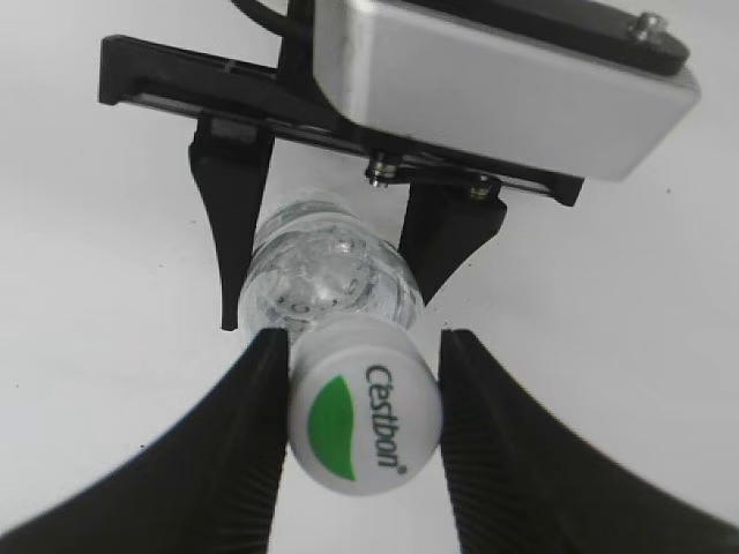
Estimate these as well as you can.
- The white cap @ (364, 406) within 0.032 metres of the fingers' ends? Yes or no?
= yes
